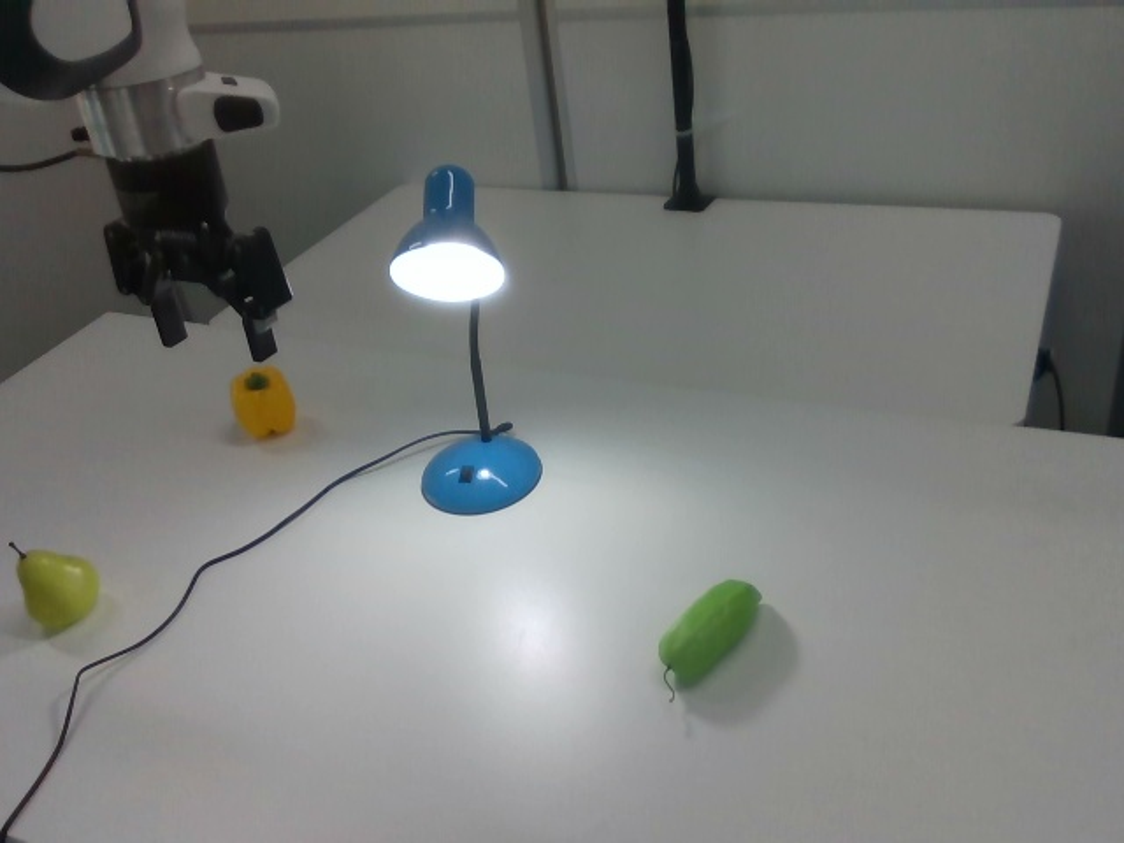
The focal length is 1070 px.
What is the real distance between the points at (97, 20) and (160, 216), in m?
0.149
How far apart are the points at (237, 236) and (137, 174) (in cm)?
7.7
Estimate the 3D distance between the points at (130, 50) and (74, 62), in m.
0.054
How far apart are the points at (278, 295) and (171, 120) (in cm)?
14.3
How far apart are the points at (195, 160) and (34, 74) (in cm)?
13.9
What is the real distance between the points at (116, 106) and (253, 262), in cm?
13.4
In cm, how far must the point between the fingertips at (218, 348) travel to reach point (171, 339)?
4.4
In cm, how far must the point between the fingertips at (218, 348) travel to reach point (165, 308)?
5.3
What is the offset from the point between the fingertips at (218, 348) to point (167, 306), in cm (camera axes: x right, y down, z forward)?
-4.1, -3.4, 0.3
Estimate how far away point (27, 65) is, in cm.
61.0
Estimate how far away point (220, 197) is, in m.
0.773
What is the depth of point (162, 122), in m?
0.714
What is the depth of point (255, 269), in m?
0.767
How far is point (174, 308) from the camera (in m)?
0.855
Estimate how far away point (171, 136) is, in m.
0.721
